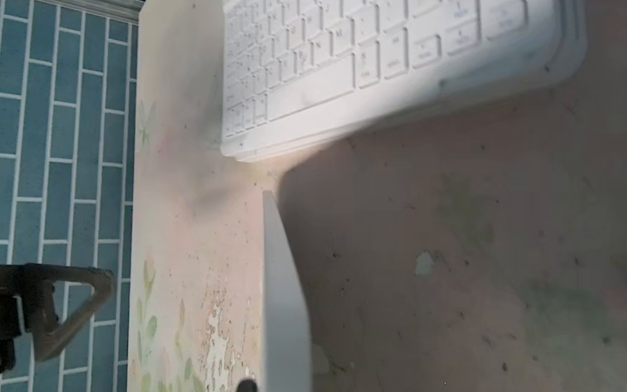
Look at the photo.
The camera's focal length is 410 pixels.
(1) Given the point at (282,94) and the point at (44,389), return the one closer to the camera.
Solution: point at (282,94)
(2) How far is the point at (64,74) from me, looking through this camera? In metres, please. Digits only.
Solution: 0.633
(3) Depth reading at the point at (123,201)? In metres, please. Digits only.
Solution: 0.679
(4) What's the spatial distance between the point at (615,262) and the point at (477,39)? In metres, please. Digits only.
Solution: 0.082
